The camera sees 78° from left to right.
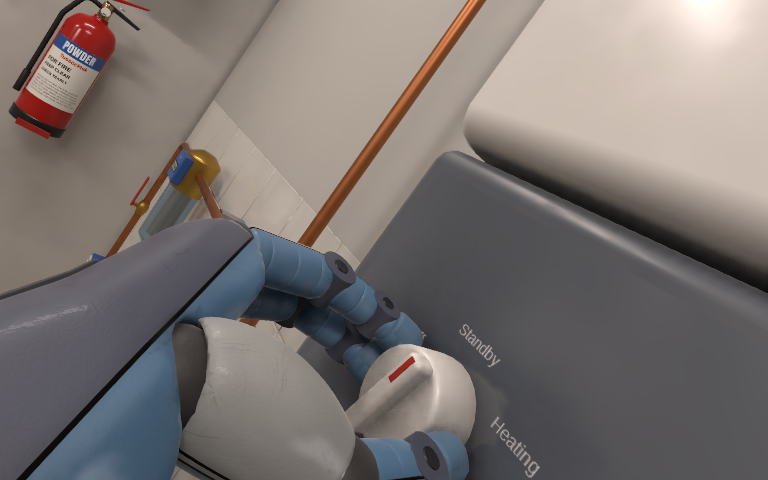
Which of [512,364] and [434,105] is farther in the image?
[434,105]

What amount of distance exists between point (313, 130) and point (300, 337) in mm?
498

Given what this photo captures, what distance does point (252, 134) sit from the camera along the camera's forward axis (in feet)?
4.332

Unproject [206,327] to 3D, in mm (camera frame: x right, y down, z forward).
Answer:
(-30, 15, 79)

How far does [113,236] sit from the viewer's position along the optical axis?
1.855m

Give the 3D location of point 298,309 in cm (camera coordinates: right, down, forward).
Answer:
(-2.8, 2.3, 15.8)

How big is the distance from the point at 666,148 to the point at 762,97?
0.023m

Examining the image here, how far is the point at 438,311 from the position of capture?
171 mm

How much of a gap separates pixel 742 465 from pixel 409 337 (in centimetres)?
8.9

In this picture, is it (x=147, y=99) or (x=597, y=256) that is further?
(x=147, y=99)

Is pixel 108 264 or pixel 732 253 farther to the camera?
pixel 732 253

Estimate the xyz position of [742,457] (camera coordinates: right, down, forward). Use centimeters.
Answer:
(7.3, 4.4, 9.7)

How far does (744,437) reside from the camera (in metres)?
0.098

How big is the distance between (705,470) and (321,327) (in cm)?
10.9

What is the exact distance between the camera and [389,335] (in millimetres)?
156

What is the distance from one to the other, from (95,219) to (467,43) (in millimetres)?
1619

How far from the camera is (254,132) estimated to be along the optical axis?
1316 millimetres

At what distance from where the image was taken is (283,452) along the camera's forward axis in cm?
7.8

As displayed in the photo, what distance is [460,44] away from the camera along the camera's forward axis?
0.787m

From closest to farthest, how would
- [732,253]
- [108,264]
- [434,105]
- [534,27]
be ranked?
[108,264], [732,253], [534,27], [434,105]

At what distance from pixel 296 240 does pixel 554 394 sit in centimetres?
78.6

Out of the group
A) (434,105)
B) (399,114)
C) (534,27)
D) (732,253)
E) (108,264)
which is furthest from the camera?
(434,105)

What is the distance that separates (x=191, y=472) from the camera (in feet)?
0.253
